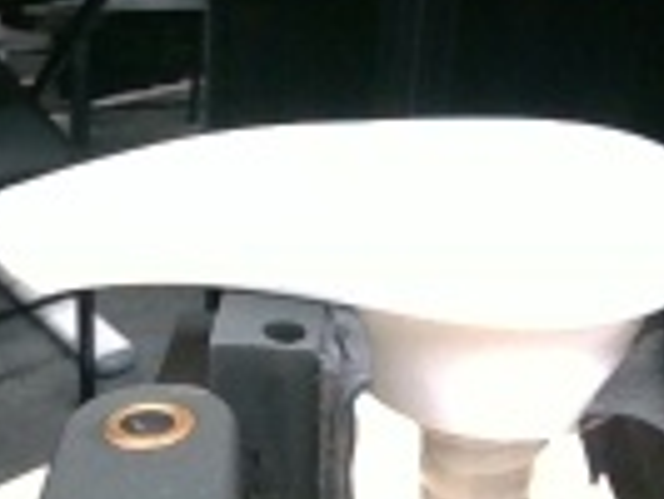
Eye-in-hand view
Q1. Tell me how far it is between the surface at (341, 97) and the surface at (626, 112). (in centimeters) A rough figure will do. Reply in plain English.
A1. I'd say 40 cm.

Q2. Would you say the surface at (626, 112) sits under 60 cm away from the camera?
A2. no

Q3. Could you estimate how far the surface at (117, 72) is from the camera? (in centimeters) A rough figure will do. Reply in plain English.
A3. Roughly 219 cm.

